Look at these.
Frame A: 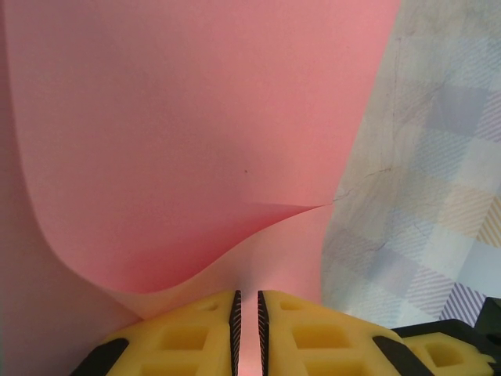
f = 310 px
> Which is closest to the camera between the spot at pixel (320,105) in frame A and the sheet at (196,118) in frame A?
The sheet at (196,118) in frame A.
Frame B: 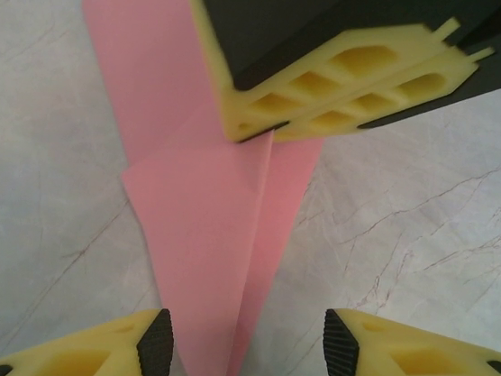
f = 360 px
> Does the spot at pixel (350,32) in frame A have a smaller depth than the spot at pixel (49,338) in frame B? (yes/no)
Yes.
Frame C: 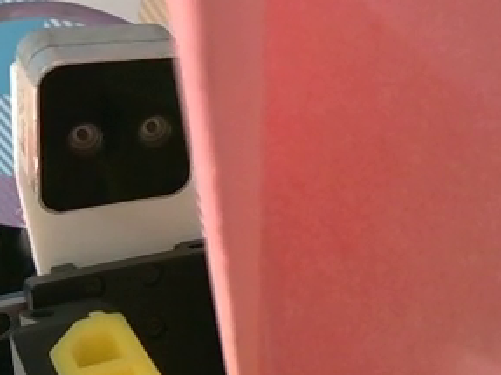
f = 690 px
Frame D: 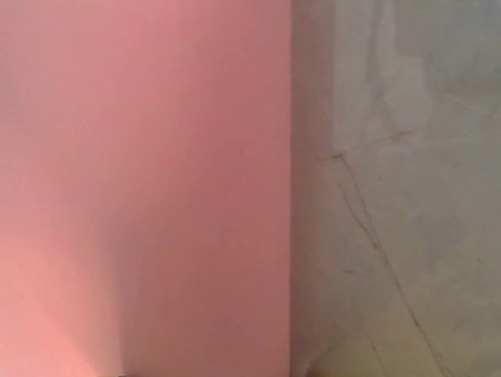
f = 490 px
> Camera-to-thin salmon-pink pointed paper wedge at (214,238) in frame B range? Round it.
12 cm.
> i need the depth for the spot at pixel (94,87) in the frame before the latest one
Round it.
17 cm.
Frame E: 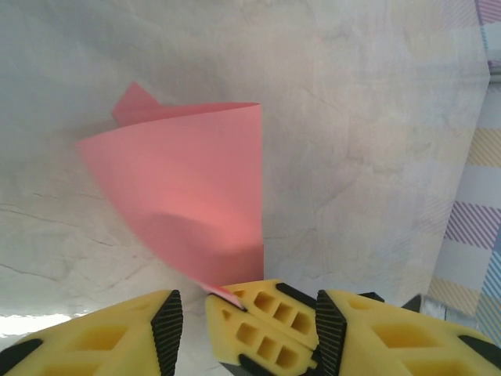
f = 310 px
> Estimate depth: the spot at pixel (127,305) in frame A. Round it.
7 cm.
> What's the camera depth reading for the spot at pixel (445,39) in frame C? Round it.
19 cm.
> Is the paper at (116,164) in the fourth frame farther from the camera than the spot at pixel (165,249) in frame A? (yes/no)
Yes.
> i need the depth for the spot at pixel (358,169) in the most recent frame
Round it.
32 cm.
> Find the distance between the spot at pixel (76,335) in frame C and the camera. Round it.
15 cm.
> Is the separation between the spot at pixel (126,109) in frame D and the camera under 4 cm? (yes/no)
No.
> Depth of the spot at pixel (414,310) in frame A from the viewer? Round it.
34 cm.
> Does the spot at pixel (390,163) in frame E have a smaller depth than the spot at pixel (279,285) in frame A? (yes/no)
No.
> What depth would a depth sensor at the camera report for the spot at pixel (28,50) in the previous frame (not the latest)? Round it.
9 cm.
